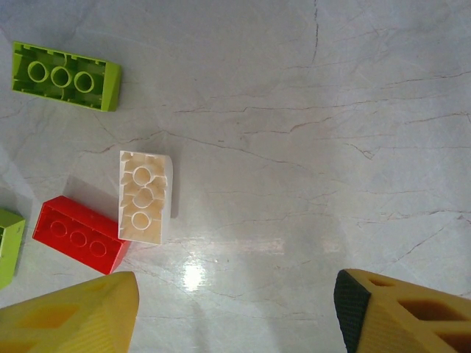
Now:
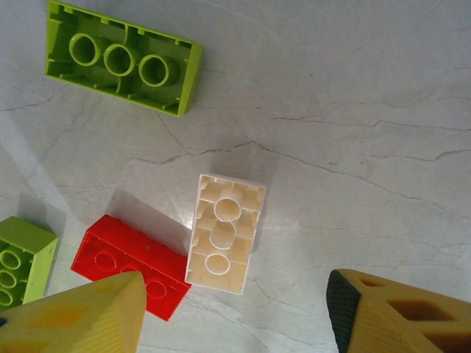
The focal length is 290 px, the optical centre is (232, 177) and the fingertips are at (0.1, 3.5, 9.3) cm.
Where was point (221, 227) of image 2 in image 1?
[144, 193]
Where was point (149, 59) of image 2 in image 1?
[81, 75]
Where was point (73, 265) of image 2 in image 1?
[34, 234]
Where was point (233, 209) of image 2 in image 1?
[147, 175]
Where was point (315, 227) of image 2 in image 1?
[217, 192]
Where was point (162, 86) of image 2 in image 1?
[91, 92]
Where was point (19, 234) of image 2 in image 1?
out of view
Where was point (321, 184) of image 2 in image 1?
[215, 157]
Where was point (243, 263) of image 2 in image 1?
[159, 219]
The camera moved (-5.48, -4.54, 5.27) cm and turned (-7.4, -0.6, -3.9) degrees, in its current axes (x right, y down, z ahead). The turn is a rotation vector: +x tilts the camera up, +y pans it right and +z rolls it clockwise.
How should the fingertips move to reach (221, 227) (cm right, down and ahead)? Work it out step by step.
Same point in image 1: (144, 193)
Lens distortion: small
Corrected for the turn = (144, 193) rotated by (7.4, 0.6, 3.9) degrees = (147, 150)
Shift in y = 150 - 227 = -77 px
Pixels from centre = 150 - 177 = -27 px
Depth = (focal length × move down - pixels from centre × move ahead) / shift = (290 × (-4.54) - (-27) × 5.27) / (-77) = (-1316.6 - (-142.29)) / (-77) = -1174.31 / (-77) = 15.3 cm
Right of the camera = (x - centre x) × depth / focal length = (221 - 232) × 15.3 / 290 = -0.6 cm
Down from the camera = (y - centre y) × depth / focal length = (227 - 177) × 15.3 / 290 = 2.6 cm
Offset = (right, down, depth) - fingertips = (-0.6, 2.6, 15.3) - (0.1, 3.5, 9.3) = (-0.7, -0.9, 6.0) cm
Between the fingers? no
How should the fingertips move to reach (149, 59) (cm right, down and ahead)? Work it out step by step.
Same point in image 1: (81, 75)
Lens distortion: small
Corrected for the turn = (81, 75) rotated by (7.4, 0.6, 3.9) degrees = (85, 21)
Shift in x = 85 - 149 = -64 px
Pixels from centre = 85 - 232 = -147 px
Depth = (focal length × move right - pixels from centre × move ahead) / shift = (290 × (-5.48) - (-147) × 5.27) / (-64) = (-1589.2 - (-774.69)) / (-64) = -814.51 / (-64) = 12.7 cm
Right of the camera = (x - centre x) × depth / focal length = (149 - 232) × 12.7 / 290 = -3.6 cm
Down from the camera = (y - centre y) × depth / focal length = (59 - 177) × 12.7 / 290 = -5.2 cm
Offset = (right, down, depth) - fingertips = (-3.6, -5.2, 12.7) - (0.1, 3.5, 9.3) = (-3.7, -8.7, 3.4) cm
Between the fingers? no
